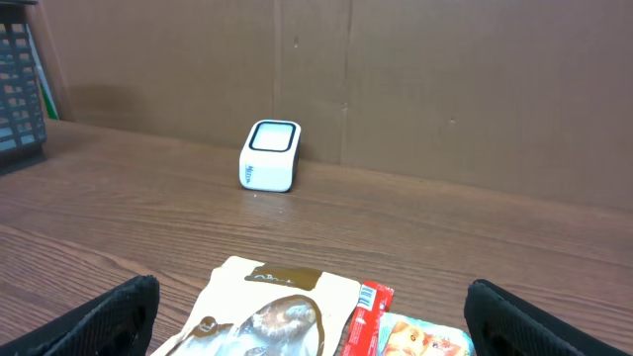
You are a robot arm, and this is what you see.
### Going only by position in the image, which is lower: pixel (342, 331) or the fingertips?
pixel (342, 331)

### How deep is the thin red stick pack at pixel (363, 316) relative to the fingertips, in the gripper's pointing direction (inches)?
approximately 6 inches

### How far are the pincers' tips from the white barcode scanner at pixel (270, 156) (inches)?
approximately 17 inches

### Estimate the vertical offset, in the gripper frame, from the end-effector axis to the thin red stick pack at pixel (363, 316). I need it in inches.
down: 7 inches

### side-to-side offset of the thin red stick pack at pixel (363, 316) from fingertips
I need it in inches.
right: 2 inches

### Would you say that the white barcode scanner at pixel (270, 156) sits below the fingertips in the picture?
no

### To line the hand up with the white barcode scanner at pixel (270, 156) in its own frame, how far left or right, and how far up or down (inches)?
left: 3 inches and down: 5 inches

